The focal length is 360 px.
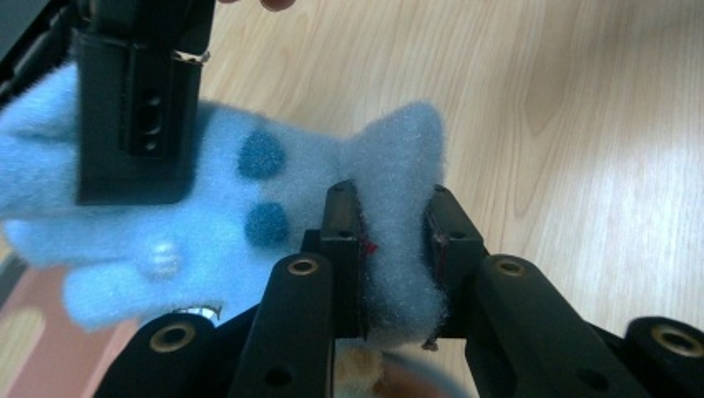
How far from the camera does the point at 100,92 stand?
6.9 cm

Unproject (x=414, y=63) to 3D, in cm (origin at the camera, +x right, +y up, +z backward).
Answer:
(4.9, 10.8, -28.6)

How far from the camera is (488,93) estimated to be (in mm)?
257

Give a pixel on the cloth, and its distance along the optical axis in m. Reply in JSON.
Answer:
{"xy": [216, 224], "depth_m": 0.105}

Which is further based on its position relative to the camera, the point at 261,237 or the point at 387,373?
the point at 387,373

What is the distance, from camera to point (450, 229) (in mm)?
77

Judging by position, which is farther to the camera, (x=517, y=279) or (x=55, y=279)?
(x=55, y=279)

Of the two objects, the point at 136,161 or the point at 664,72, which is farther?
the point at 664,72

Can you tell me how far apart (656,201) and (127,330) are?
1.161 ft

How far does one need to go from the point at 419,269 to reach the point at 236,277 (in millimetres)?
52

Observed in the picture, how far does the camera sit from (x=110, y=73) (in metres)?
0.071

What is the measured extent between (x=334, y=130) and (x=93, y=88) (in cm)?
21.8

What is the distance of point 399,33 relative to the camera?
303mm

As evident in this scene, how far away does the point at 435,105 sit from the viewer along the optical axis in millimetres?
266

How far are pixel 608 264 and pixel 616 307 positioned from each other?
23mm

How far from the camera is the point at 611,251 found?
19.7 cm

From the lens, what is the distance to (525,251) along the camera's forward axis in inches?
8.28

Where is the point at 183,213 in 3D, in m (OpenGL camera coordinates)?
(-0.055, -0.004, -0.118)
